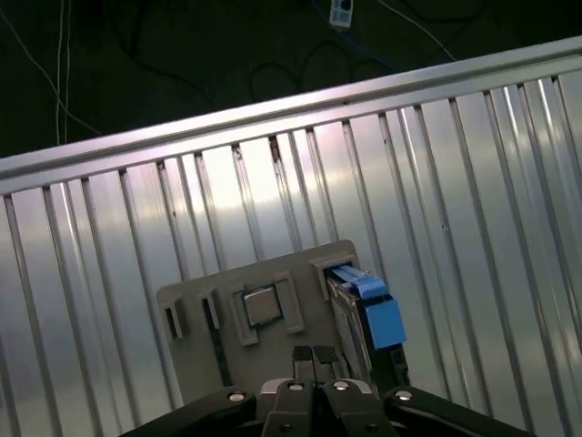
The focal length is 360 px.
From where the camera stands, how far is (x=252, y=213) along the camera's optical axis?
0.38 meters

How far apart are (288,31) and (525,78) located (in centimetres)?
100.1

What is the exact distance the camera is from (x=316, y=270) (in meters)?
0.34

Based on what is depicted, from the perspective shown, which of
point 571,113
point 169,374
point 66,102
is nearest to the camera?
point 169,374

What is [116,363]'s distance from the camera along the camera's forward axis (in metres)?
0.36

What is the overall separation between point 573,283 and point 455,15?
1218mm

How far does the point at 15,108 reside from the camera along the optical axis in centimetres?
119.6

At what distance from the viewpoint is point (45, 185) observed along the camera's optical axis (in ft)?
1.21

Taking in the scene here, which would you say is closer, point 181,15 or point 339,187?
point 339,187

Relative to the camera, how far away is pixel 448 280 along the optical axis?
0.38 meters

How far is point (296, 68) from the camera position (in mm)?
1218

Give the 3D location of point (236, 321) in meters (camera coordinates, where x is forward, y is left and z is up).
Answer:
(0.354, 0.052, -0.096)

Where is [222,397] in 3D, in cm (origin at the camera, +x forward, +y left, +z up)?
(11.0, 2.1, -5.3)

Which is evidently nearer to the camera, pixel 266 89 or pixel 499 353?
pixel 499 353

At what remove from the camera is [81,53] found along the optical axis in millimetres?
1196

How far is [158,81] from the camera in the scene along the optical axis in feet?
3.93

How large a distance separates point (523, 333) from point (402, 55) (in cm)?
112.2

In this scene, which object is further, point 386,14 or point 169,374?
point 386,14

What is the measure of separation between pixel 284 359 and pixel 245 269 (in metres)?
0.10

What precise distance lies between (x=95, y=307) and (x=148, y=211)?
0.366 feet

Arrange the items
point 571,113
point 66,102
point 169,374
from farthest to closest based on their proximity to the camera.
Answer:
point 66,102 → point 571,113 → point 169,374

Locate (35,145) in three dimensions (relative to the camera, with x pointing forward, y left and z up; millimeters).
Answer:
(1190, 848, 263)

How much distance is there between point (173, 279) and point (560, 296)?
1.353 feet
